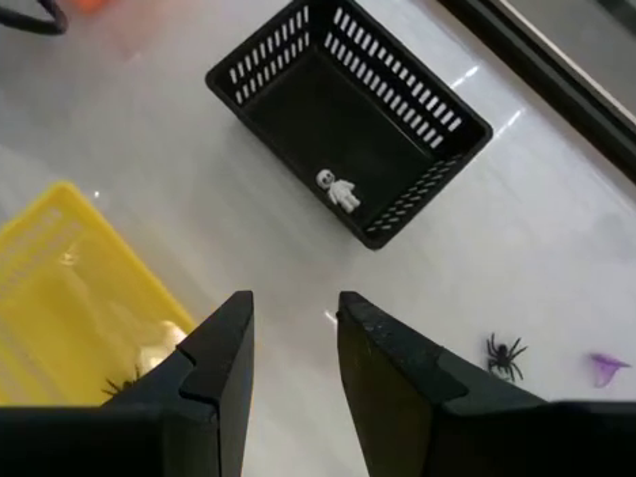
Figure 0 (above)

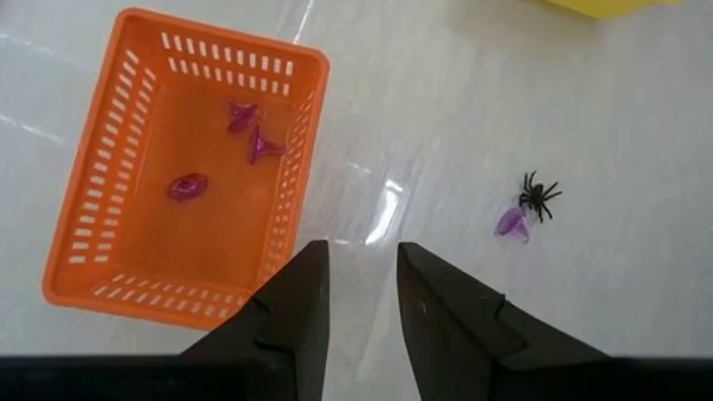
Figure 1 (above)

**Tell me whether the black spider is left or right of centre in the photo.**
Right

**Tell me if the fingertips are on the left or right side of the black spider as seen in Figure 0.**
Left

